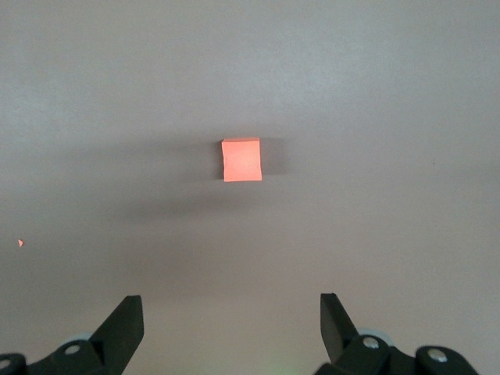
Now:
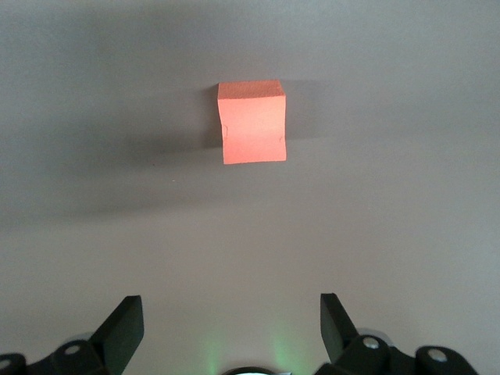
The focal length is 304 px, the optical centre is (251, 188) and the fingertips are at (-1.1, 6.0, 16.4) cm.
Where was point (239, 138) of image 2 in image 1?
[233, 165]
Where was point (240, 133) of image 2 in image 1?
[233, 162]
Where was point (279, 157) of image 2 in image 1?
[258, 178]
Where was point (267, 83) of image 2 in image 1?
[250, 138]
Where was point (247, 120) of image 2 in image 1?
[237, 154]
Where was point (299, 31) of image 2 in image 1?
[269, 111]
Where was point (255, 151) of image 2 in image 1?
[243, 174]
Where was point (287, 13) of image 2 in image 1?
[261, 102]
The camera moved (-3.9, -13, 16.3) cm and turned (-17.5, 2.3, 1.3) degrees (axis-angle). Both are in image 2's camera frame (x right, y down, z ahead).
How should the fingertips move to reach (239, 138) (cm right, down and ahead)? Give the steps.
In image 1: (233, 165)
Lens distortion: small
With the camera's turn undone = (233, 165) rotated by (17.5, -2.3, -1.3) degrees = (217, 67)
Parallax in y = 67 - 138 = -71 px
Pixels from centre = 67 - 188 = -121 px
Depth = (focal length × move down - pixels from centre × move ahead) / parallax = (304 × (-13) - (-121) × 16.3) / (-71) = (-3952 - (-1972.3)) / (-71) = -1979.7 / (-71) = 27.9 cm
Right of the camera = (x - centre x) × depth / focal length = (239 - 251) × 27.9 / 304 = -1.1 cm
Down from the camera = (y - centre y) × depth / focal length = (138 - 188) × 27.9 / 304 = -4.6 cm
From the fingertips = (right, down, depth) - fingertips = (-1.1, -4.6, 27.9) - (-1.1, 6.0, 16.4) = (0.0, -10.6, 11.5) cm
Would closing now pinch that exact spot? no
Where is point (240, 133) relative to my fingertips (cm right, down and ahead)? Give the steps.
In image 1: (233, 162)
Lens distortion: small
With the camera's turn undone = (233, 162) rotated by (17.5, -2.3, -1.3) degrees = (217, 63)
Parallax in y = 63 - 133 = -70 px
Pixels from centre = 63 - 188 = -125 px
Depth = (focal length × move down - pixels from centre × move ahead) / parallax = (304 × (-13) - (-125) × 16.3) / (-70) = (-3952 - (-2037.5)) / (-70) = -1914.5 / (-70) = 27.4 cm
Right of the camera = (x - centre x) × depth / focal length = (240 - 251) × 27.4 / 304 = -1.0 cm
Down from the camera = (y - centre y) × depth / focal length = (133 - 188) × 27.4 / 304 = -5.0 cm
From the fingertips = (right, down, depth) - fingertips = (-1.0, -5.0, 27.4) - (-1.1, 6.0, 16.4) = (0.1, -11.0, 11.0) cm
Would closing now pinch that exact spot? no
